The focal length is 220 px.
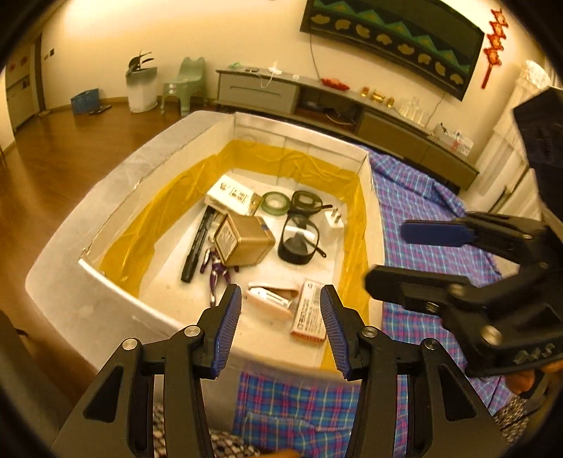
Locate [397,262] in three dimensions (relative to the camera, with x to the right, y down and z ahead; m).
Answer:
(0.198, 0.048, 0.321)

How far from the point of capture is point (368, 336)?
2.81 inches

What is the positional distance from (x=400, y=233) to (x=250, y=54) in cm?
193.5

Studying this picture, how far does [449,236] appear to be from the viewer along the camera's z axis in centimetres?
11.9

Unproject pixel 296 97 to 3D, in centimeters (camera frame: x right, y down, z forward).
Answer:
(12.7, -96.3, 132.2)

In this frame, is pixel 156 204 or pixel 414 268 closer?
pixel 156 204

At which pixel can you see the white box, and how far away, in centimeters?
(234,197), 29.5 centimeters

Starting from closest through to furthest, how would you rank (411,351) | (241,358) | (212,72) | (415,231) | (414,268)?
(411,351)
(241,358)
(415,231)
(414,268)
(212,72)

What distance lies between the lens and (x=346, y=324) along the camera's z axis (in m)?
0.081

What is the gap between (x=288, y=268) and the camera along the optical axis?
0.919 feet

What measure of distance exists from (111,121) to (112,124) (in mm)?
119

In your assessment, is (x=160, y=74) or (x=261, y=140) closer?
(x=261, y=140)

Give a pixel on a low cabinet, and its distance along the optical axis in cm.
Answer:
(260, 93), 134.0 cm

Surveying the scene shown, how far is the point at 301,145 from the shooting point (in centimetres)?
31.4

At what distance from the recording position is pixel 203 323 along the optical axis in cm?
8.1

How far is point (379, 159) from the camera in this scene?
52.2 cm

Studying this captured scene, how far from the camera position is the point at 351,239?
271 mm

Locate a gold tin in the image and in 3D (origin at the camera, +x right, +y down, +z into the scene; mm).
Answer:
(245, 243), at (-35, 10, 224)

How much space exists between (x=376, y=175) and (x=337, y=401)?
1.606ft

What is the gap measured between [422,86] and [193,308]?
6.700ft
